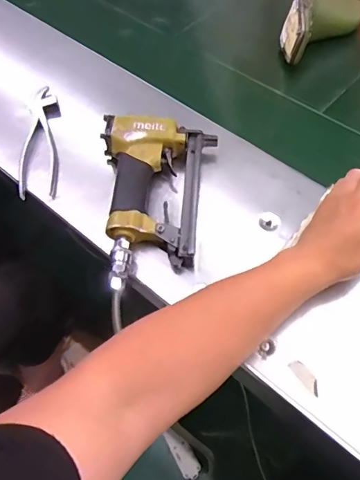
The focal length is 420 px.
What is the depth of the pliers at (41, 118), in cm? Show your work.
Edge pixels: (30, 98), (25, 200)
Physical size across the view ≈ 13.8 cm
Apparent size = √((30 - 25)² + (200 - 98)²) = 102 px
Distance from the camera = focal length · physical size / apparent size = 420 · 13.8 / 102 = 56.8 cm
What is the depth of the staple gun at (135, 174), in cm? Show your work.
Edge pixels: (175, 120), (175, 268)
Physical size across the view ≈ 17.7 cm
Apparent size = 268 - 120 = 148 px
Distance from the camera = focal length · physical size / apparent size = 420 · 17.7 / 148 = 50.2 cm
